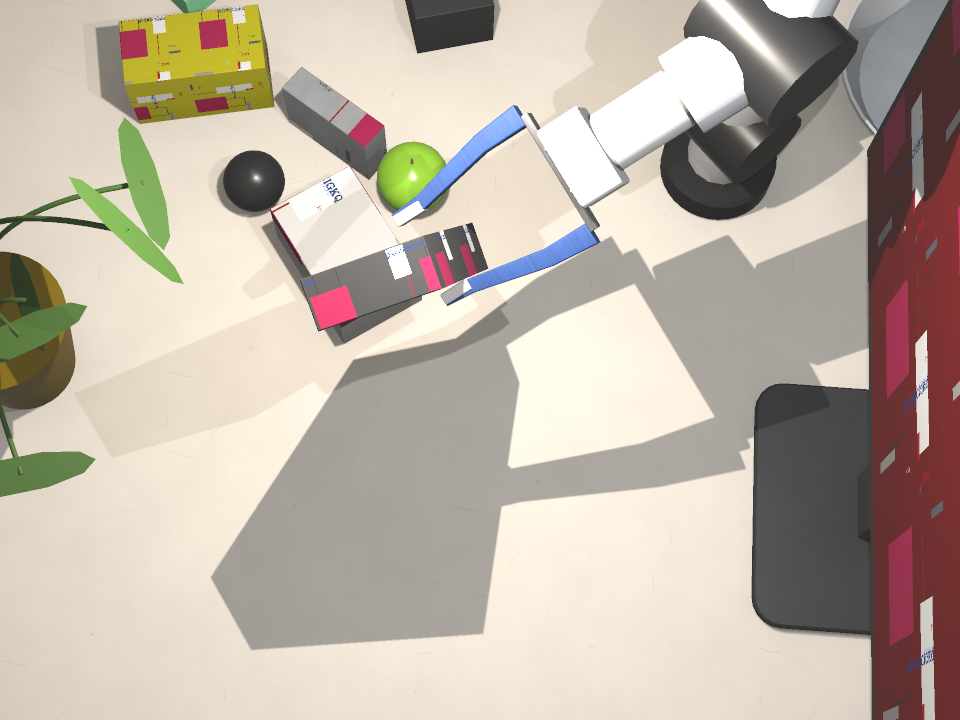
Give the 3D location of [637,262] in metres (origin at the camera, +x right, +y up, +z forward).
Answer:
(0.146, 0.091, 1.465)

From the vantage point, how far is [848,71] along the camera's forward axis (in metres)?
1.490

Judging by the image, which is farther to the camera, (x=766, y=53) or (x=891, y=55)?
(x=891, y=55)

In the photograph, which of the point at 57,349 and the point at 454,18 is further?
the point at 454,18

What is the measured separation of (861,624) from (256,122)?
722 millimetres

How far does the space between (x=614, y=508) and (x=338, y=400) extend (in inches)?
10.43

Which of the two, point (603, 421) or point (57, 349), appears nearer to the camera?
point (57, 349)

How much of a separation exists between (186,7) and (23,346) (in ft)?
1.586

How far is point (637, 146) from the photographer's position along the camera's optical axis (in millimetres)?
1086

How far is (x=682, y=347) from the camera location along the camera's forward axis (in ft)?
4.719

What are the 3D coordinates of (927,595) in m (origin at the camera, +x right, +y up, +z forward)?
(0.315, -0.166, 1.110)

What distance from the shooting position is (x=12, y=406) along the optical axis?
4.567 feet

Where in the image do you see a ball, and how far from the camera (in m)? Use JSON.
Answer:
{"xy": [254, 181], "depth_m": 1.428}

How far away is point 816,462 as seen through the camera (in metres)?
1.394

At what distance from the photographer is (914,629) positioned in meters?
1.137

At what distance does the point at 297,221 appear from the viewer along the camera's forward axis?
140.5 cm

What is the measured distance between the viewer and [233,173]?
4.699 feet

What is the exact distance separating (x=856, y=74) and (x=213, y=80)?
2.005 ft
